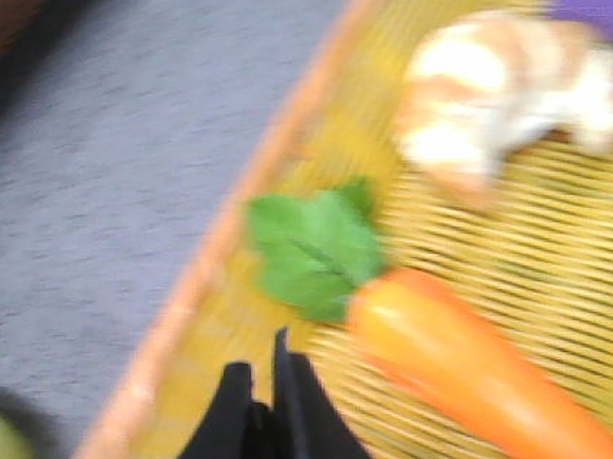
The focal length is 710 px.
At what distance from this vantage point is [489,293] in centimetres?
31.1

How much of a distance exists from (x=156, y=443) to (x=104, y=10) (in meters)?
0.289

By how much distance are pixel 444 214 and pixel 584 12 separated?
12.1cm

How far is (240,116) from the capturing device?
0.377 metres

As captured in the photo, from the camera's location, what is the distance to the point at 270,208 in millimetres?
271

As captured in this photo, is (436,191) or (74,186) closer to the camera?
(436,191)

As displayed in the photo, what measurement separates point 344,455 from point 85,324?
25.9cm

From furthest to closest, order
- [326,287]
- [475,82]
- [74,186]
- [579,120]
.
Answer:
[74,186], [579,120], [475,82], [326,287]

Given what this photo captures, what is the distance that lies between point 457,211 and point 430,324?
8.3 centimetres

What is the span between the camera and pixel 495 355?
0.260m

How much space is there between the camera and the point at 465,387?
0.844ft

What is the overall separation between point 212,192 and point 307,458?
277 mm

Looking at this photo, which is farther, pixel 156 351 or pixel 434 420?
pixel 434 420

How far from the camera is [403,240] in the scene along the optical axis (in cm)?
32.4

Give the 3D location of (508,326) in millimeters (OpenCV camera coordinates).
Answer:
(83, 40, 303)

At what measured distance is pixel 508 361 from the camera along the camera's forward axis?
0.259 metres

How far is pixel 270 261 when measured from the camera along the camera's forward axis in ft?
0.898

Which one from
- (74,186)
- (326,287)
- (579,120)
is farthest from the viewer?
(74,186)

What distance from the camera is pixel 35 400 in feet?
0.996

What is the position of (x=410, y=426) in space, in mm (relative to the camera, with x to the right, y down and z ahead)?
(40, 76, 282)

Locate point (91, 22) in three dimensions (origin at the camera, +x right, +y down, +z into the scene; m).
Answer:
(-0.129, -0.124, 0.418)

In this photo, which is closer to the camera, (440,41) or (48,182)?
(440,41)

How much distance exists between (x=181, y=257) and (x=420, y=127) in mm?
126
